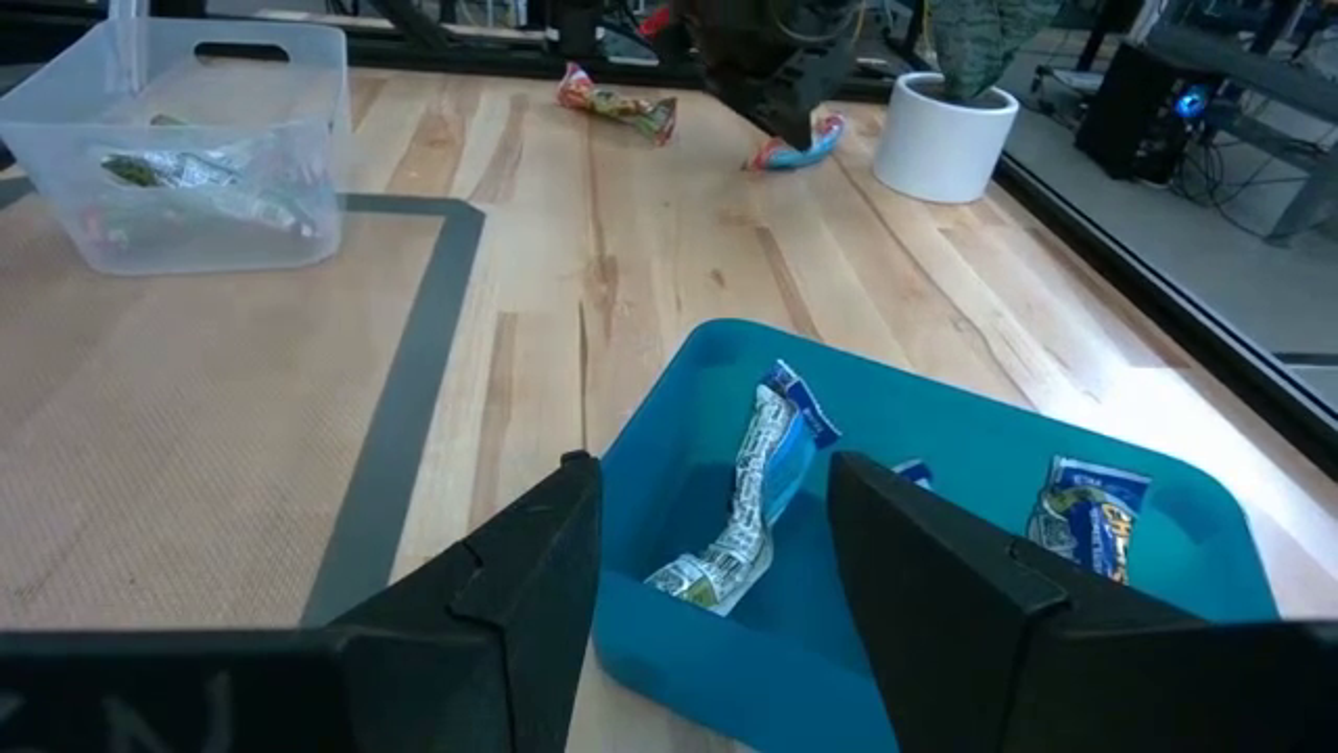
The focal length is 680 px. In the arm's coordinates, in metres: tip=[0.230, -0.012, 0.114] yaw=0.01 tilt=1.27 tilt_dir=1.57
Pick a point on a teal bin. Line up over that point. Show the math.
Teal bin: at (759, 670)
Going straight down, the gripper lands: below the image
Gap right in the image ~ 0.019 m
Gap up in the image ~ 0.016 m
Image right, in the arm's axes = (cos(yaw), sin(yaw)) = (cos(0.01), sin(0.01)) = (1.000, 0.010)
Image up, in the arm's axes = (-sin(yaw), cos(yaw)) = (-0.010, 1.000)
Move = gap right * image right + gap up * image up = 0.019 * (1.000, 0.010) + 0.016 * (-0.010, 1.000) = (0.019, 0.016) m
New position = tip + move = (0.230, -0.012) + (0.019, 0.016) = (0.249, 0.004) m
Length of the move = sqrt(0.019**2 + 0.016**2) = 0.025 m
Lined up already (within 0.02 m)? 0.025 >= 0.02, so no
